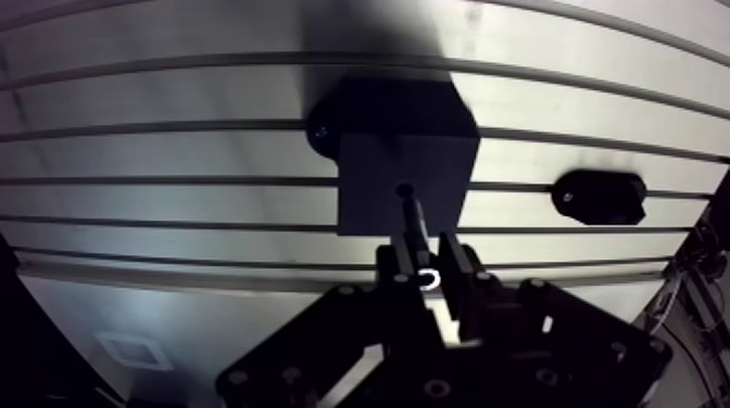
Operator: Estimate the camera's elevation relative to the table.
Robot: 248 mm
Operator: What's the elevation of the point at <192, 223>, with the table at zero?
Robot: 0 mm
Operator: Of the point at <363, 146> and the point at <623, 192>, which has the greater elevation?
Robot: the point at <363, 146>
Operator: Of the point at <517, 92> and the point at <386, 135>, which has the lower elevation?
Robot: the point at <517, 92>
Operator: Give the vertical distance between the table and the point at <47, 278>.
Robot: 15 mm
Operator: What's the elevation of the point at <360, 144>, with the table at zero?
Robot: 70 mm
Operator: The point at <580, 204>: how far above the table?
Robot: 19 mm
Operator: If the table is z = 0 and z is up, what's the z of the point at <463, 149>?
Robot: 70 mm
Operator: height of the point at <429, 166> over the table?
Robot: 70 mm
